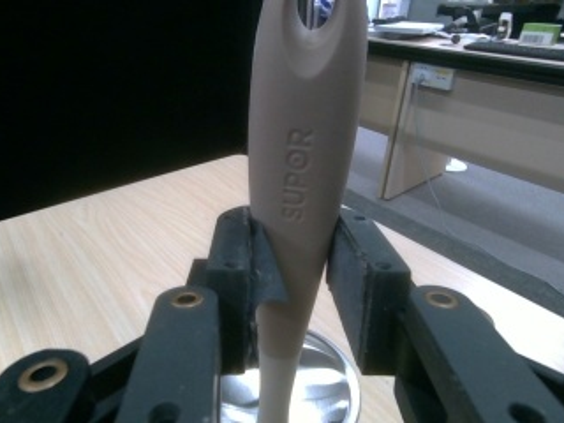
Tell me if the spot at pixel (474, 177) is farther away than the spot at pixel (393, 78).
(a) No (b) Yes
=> (b)
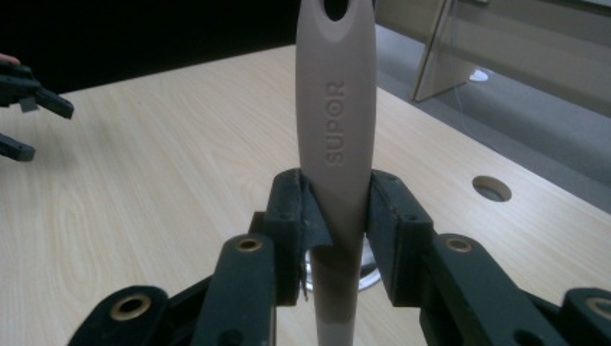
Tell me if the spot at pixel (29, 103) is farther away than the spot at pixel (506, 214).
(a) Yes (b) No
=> (a)
